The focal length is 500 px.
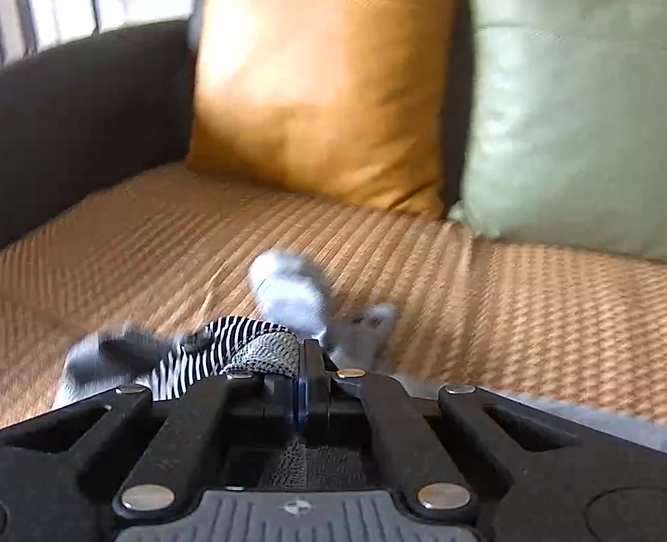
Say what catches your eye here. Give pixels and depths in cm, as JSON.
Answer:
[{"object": "orange woven sofa seat", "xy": [553, 332], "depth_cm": 43.3}]

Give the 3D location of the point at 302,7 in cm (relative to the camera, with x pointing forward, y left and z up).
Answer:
(61.4, 3.7, 35.6)

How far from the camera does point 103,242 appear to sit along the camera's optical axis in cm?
60.9

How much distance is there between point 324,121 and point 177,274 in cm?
28.4

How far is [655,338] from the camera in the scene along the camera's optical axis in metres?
0.41

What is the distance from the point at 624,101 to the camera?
48.7 cm

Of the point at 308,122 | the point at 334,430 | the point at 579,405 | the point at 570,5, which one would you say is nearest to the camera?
the point at 334,430

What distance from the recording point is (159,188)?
76.0cm

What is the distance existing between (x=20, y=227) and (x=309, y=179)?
1.443 feet

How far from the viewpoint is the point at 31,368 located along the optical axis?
0.40m

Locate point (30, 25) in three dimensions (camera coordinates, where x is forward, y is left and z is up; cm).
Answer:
(111.8, 85.4, 69.8)

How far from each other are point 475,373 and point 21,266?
1.802 ft

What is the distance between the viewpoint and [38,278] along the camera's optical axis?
538 millimetres

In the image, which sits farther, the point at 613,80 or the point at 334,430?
the point at 613,80

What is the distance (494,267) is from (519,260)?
0.04m

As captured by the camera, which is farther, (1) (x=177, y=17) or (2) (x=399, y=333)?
(1) (x=177, y=17)

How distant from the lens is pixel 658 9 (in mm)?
433

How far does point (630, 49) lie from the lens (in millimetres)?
462
